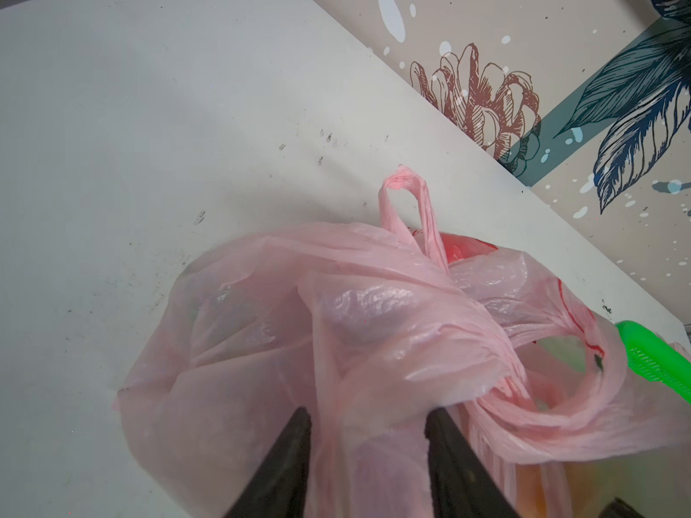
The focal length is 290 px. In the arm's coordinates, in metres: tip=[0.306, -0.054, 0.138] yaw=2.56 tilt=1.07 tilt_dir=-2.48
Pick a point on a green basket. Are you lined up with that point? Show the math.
Green basket: pixel (656, 360)
Spot straight below the gripper: (264, 427)
Error right in the picture ≈ 0.400 m
Error up in the picture ≈ 0.058 m
Picture right, in the arm's axes = (cos(yaw), sin(yaw)) = (cos(2.56), sin(2.56)) = (-0.836, 0.549)
Picture up, in the arm's axes = (-sin(yaw), cos(yaw)) = (-0.549, -0.836)
Move = error right · picture right + error up · picture up = 0.400 · (-0.836, 0.549) + 0.058 · (-0.549, -0.836) = (-0.366, 0.171) m
Target = tip + move = (0.306, -0.054) + (-0.366, 0.171) = (-0.060, 0.117) m
Length of the move = √((-0.366)² + 0.171²) = 0.404 m
Lined up (within 0.02 m)? 0.404 ≥ 0.02, so no
